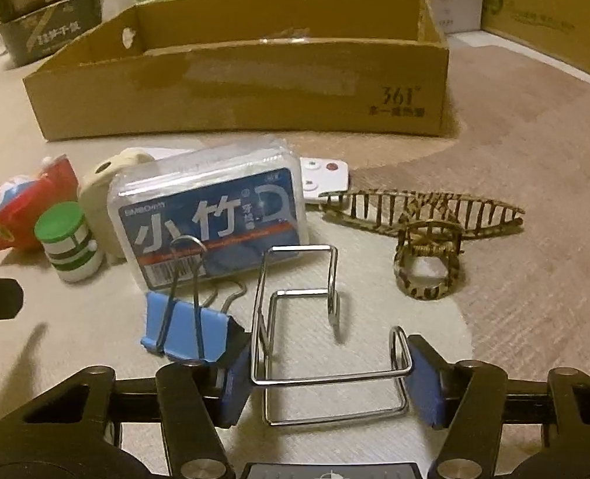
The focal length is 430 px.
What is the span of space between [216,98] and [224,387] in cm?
23.4

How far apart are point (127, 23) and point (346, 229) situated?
387 mm

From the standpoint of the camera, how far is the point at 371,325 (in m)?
0.179

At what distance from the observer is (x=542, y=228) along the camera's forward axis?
0.208 m

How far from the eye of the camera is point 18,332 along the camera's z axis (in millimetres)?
189

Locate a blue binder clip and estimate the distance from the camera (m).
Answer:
(183, 326), 0.169 m

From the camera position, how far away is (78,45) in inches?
13.98

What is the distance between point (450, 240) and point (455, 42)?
1.106ft

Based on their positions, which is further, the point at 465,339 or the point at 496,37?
the point at 496,37

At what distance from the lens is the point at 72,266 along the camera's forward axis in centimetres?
20.6

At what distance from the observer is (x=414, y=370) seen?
0.112 m

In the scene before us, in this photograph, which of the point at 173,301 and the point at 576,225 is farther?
the point at 576,225

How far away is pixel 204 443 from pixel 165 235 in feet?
0.409

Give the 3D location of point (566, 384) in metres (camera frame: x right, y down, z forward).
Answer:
(0.056, 0.030, 0.074)

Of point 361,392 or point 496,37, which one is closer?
point 361,392

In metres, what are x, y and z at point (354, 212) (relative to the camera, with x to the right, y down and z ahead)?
(0.030, -0.014, 0.224)

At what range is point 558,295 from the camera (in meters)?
0.175

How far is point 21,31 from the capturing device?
1.737ft

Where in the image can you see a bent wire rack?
(299, 293)
